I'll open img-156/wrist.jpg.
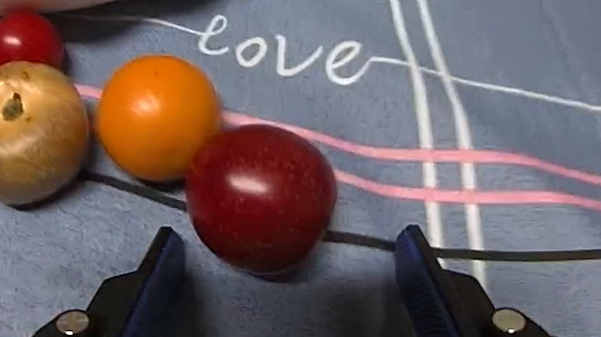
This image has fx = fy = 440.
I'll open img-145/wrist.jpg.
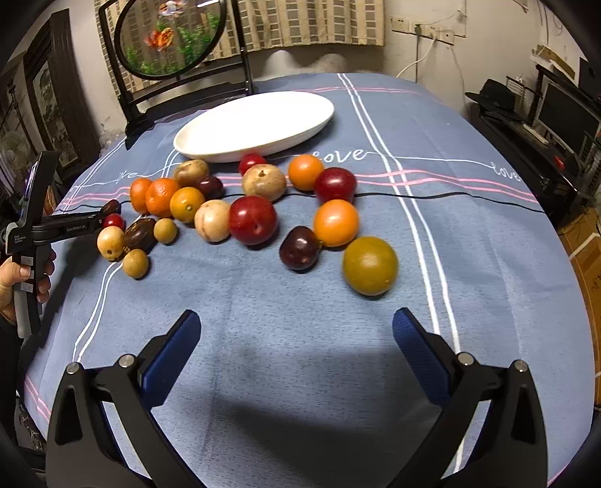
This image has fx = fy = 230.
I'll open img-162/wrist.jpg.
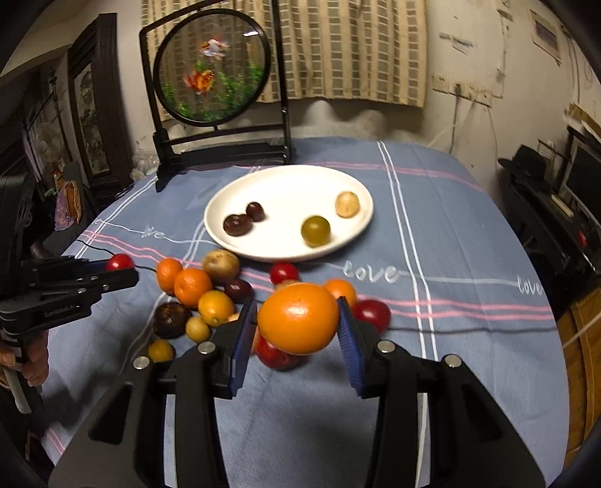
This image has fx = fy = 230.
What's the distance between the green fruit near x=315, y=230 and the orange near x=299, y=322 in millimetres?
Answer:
193 millimeters.
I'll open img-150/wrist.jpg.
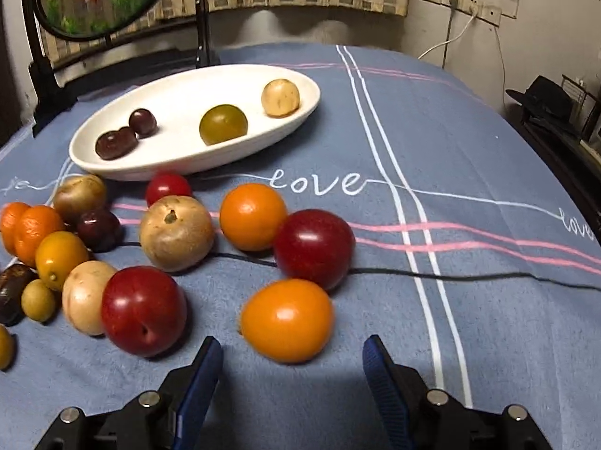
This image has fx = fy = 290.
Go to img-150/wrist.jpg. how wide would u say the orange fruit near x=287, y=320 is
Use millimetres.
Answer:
37 millimeters.
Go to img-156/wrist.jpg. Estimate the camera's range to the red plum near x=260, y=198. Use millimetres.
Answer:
100 millimeters.
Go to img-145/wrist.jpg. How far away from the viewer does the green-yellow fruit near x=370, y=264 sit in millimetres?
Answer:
136 millimeters.
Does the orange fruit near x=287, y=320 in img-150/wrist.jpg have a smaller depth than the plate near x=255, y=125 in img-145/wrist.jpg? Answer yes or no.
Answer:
Yes.
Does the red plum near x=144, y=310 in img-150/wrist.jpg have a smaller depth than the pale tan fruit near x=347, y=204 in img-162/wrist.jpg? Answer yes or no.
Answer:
Yes.
